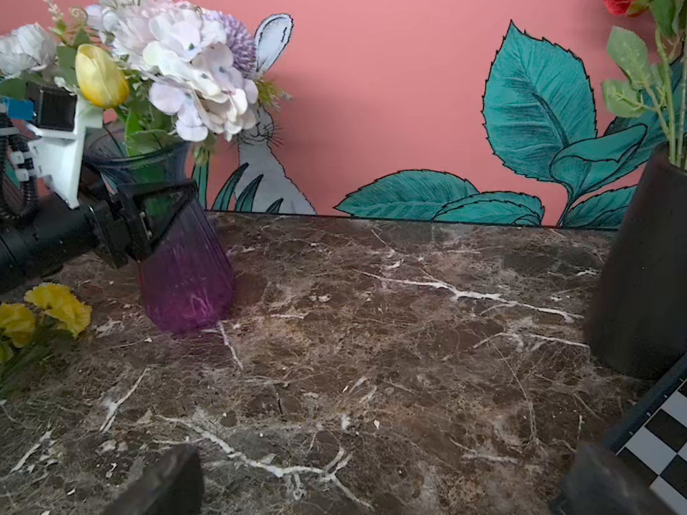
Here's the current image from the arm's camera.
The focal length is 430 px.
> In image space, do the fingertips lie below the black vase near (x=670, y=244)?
yes
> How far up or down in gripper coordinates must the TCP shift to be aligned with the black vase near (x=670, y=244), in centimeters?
down: 9.4
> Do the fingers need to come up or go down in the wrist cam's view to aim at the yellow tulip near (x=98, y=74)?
up
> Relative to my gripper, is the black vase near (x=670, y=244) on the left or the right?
right
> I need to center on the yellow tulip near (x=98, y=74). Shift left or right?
left
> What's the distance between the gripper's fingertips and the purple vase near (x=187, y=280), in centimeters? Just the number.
43.0
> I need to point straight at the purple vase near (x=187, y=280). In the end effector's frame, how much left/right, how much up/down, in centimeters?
left: 21.7, down: 17.8
